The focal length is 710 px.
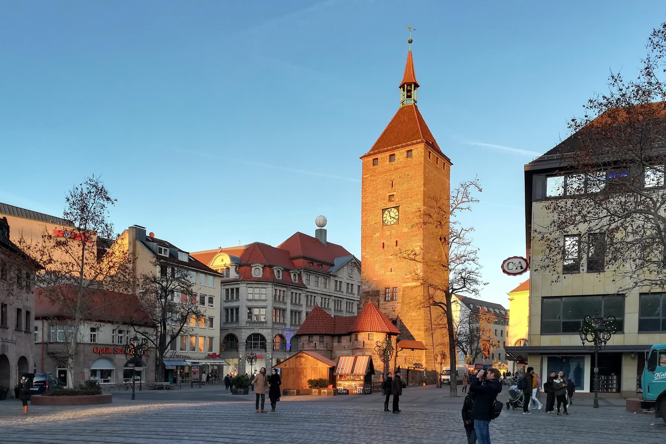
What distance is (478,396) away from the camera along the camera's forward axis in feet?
39.4

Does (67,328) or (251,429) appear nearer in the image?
(251,429)

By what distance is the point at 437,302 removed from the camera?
47.8m

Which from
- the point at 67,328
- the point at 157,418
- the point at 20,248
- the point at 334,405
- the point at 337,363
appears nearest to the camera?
the point at 157,418

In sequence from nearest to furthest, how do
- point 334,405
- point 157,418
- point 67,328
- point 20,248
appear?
point 157,418 < point 334,405 < point 20,248 < point 67,328

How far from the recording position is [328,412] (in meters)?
25.1

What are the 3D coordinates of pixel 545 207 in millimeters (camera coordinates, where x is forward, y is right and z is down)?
(39750, 11924, -818)

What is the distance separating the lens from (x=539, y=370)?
1560 inches

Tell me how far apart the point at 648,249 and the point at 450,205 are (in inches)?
788

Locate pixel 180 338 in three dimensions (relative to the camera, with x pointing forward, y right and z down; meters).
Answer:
(75.25, -16.16, 12.34)

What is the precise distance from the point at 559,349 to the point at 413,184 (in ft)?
130

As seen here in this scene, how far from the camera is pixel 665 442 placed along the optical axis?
1560cm

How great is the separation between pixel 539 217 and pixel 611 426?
21831mm

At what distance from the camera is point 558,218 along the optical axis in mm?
35312

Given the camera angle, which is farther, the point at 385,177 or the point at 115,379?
the point at 385,177

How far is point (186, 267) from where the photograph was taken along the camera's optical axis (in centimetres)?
7712

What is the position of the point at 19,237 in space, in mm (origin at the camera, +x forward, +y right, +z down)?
(76875, -34033, 1632)

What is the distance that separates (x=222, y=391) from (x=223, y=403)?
21.3 meters

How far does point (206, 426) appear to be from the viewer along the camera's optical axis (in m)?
19.4

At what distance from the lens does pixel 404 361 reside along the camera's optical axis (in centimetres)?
6650

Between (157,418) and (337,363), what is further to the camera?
(337,363)

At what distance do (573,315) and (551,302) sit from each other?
4.55 ft

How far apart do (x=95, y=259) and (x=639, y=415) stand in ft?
84.9
